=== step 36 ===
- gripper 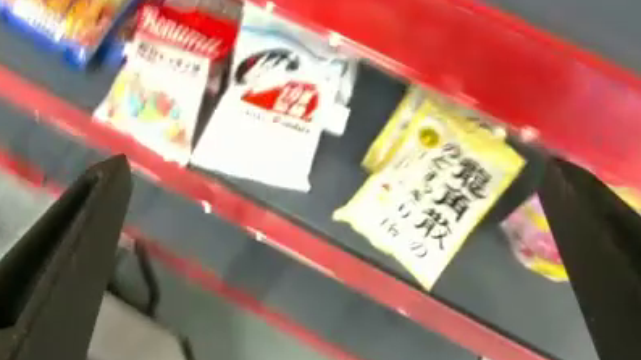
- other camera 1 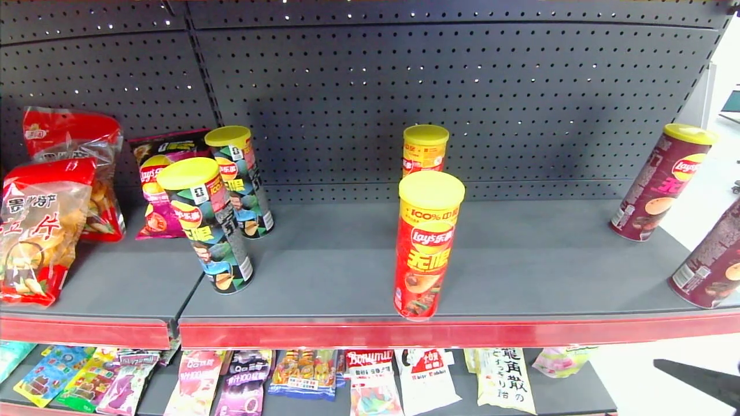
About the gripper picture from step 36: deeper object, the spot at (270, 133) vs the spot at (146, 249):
The spot at (146, 249).
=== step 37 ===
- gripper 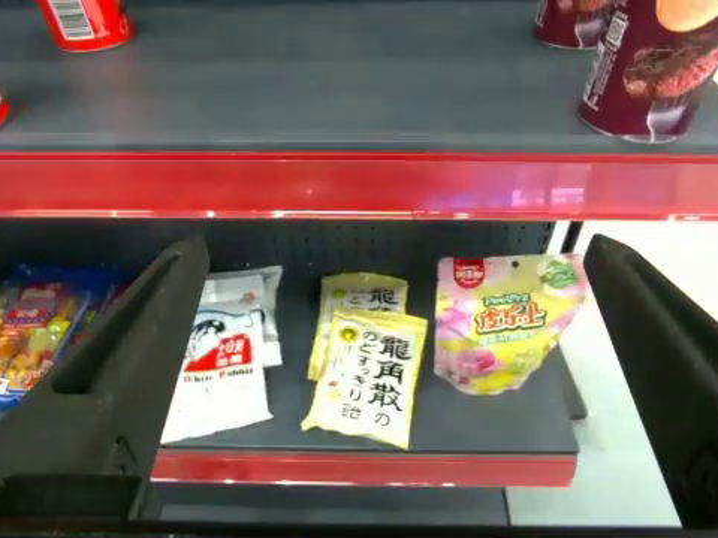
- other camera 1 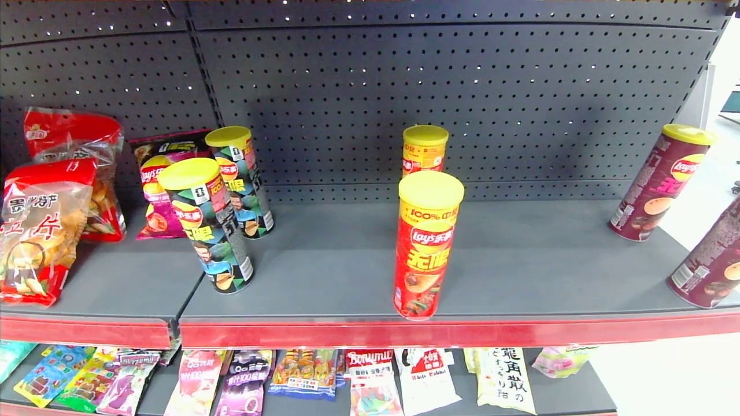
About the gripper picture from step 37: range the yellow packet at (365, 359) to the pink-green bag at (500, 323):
18.6cm.
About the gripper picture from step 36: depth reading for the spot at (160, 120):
60.0cm.
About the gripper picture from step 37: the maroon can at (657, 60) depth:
26.8cm.
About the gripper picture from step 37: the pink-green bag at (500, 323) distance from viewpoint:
57.5cm.
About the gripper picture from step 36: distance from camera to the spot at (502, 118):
21.8cm.
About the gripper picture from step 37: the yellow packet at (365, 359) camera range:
65.9cm.
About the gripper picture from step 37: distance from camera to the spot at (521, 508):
103.1cm.
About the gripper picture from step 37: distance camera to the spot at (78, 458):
6.8cm.
